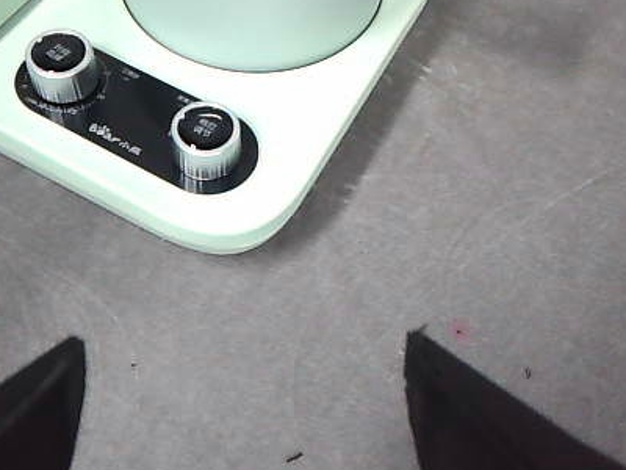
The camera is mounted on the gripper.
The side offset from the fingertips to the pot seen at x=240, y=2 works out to 0.2 cm to the left.
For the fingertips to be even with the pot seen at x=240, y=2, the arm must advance 23.8 cm.
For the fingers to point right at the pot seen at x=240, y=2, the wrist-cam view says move up.
